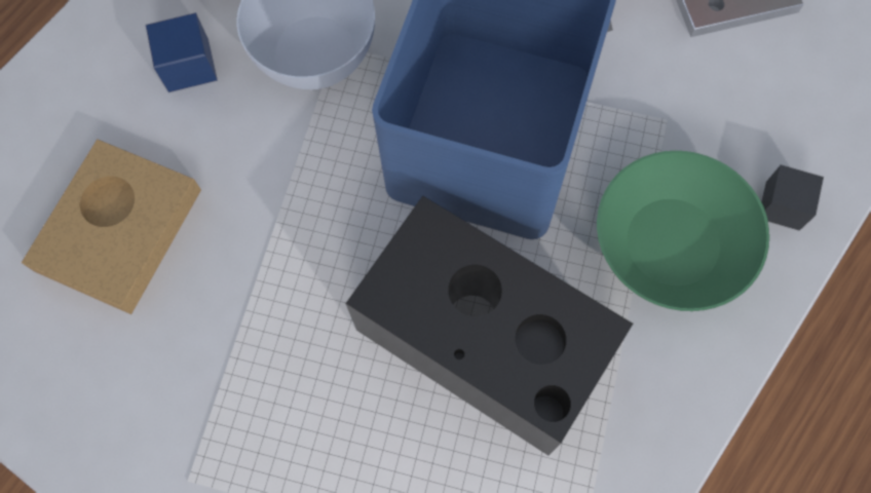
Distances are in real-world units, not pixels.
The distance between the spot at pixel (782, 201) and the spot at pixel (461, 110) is 23.0 centimeters.
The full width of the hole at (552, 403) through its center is 2.1 centimeters.
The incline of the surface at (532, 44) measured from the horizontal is 90°.
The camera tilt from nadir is 19°.
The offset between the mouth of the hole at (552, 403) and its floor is 3.8 centimeters.
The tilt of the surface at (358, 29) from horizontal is 59°.
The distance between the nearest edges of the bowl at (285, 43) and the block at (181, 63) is 2.9 centimeters.
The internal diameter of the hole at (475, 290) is 3.3 centimeters.
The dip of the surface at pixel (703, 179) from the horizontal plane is 47°.
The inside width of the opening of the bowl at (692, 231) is 10.9 centimeters.
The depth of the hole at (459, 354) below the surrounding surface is 1.2 centimeters.
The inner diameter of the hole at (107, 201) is 3.8 centimeters.
